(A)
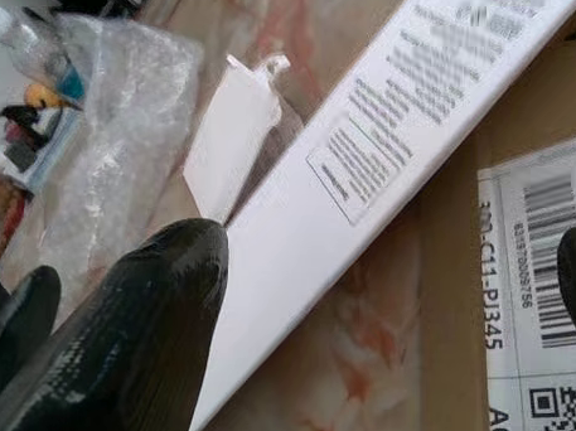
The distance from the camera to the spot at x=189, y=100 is 38.9 cm.
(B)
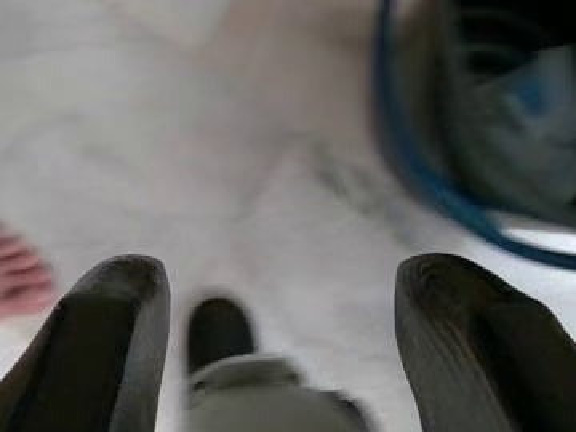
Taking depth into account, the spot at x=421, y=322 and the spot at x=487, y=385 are 2.4 cm apart.
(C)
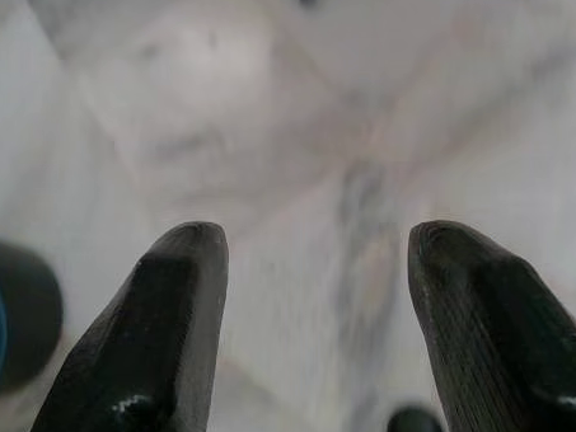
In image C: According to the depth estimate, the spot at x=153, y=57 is 82.7 cm from the camera.
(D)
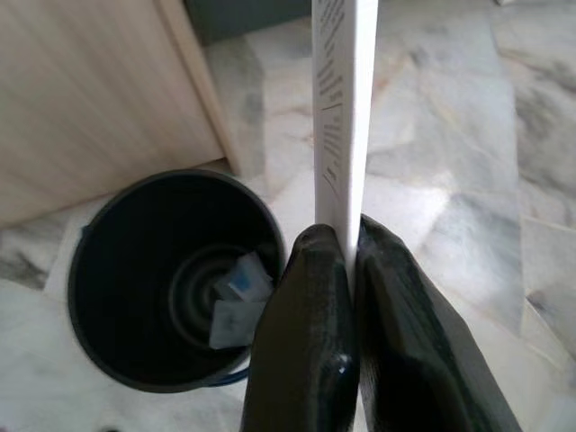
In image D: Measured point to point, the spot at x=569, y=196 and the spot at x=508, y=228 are 16.3 cm apart.
